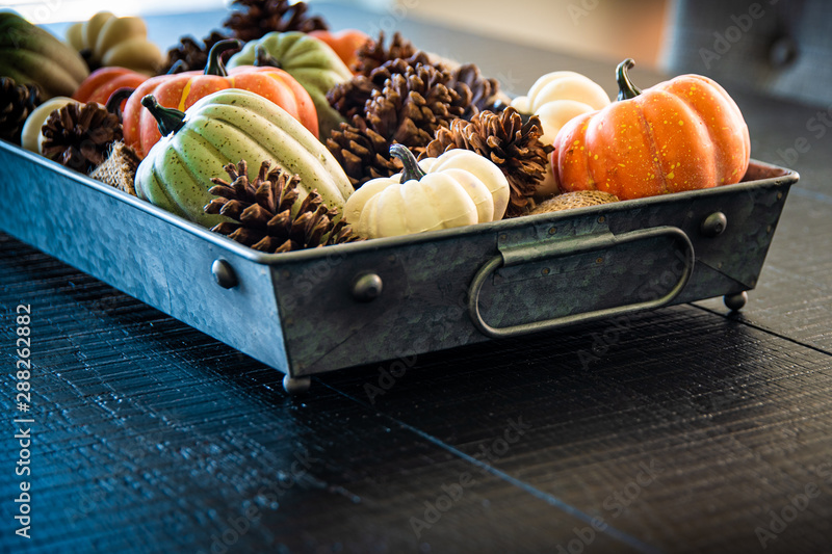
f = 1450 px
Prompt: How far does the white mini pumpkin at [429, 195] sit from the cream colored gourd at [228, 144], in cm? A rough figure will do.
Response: 10

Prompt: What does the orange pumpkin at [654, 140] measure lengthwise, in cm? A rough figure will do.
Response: 9

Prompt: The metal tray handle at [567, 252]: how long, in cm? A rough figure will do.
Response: 9

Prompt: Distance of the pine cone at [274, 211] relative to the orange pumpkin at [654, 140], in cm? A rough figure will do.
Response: 17

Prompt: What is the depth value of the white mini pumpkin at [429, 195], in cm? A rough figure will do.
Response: 59

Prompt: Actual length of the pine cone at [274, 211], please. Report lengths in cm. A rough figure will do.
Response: 6

